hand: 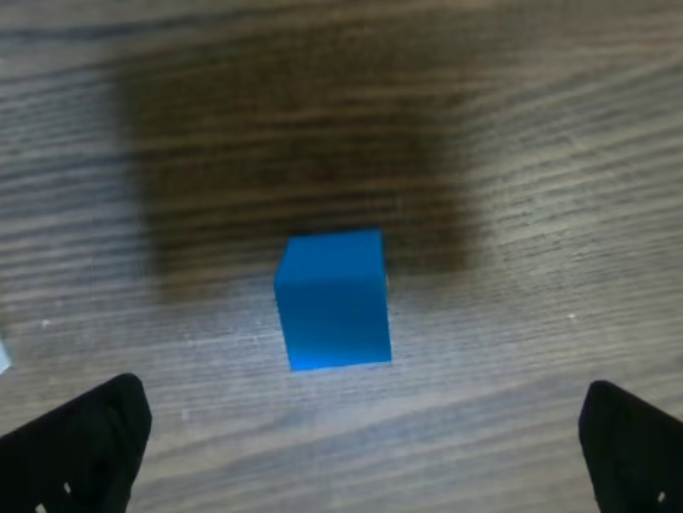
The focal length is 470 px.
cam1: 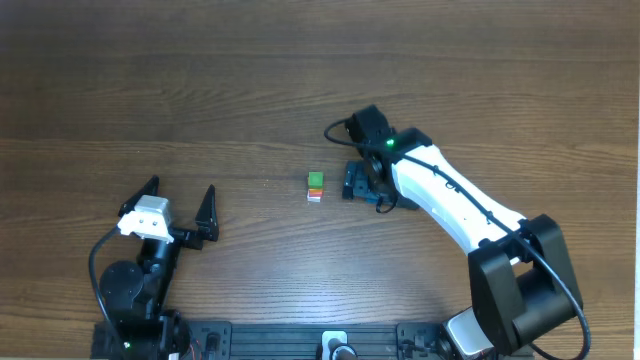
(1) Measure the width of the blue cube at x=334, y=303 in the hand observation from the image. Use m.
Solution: 0.025 meters
